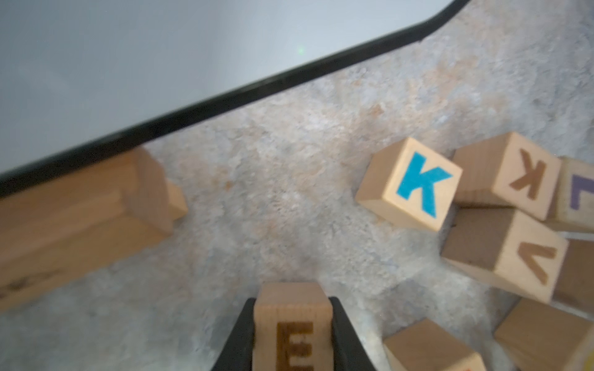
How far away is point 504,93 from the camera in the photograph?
0.133 meters

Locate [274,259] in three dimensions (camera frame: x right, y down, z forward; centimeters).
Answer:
(-1.0, 3.5, 10.9)

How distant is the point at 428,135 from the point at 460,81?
1.63 inches

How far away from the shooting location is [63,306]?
0.316ft

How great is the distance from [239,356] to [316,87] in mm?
119

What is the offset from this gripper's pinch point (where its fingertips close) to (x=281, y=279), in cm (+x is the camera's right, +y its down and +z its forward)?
(-0.6, -0.6, 1.3)

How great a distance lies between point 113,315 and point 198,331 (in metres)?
0.040

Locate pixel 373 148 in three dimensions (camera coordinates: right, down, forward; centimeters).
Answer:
(4.6, -2.1, 12.0)

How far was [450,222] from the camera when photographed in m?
0.121

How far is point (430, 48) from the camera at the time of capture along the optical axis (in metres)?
0.129

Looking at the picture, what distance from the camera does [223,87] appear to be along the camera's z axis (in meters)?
0.056

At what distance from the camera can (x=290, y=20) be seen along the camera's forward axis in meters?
0.051

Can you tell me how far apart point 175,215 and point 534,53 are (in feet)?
0.790

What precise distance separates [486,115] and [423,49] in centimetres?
5.5

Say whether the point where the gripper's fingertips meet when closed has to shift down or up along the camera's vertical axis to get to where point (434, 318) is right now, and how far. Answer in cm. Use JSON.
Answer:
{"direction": "down", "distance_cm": 1.8}

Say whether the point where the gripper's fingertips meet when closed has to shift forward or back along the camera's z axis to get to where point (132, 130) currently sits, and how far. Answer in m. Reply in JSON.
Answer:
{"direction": "back", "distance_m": 0.041}

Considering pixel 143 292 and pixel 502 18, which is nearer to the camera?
pixel 143 292

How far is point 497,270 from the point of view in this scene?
90mm

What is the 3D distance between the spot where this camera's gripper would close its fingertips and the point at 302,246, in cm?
2.7

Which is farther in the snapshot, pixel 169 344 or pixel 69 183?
pixel 169 344

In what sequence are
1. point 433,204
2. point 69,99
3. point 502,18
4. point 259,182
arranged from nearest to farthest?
point 69,99 → point 433,204 → point 259,182 → point 502,18

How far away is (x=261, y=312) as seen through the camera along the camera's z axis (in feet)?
0.253

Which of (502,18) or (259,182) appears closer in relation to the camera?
(259,182)

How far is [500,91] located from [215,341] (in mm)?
216

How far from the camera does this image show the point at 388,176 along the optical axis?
90 mm

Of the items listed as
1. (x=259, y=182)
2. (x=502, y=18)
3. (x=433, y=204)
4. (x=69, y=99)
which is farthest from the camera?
(x=502, y=18)

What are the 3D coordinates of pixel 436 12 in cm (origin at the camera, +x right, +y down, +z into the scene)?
(4.7, -5.3, 6.7)
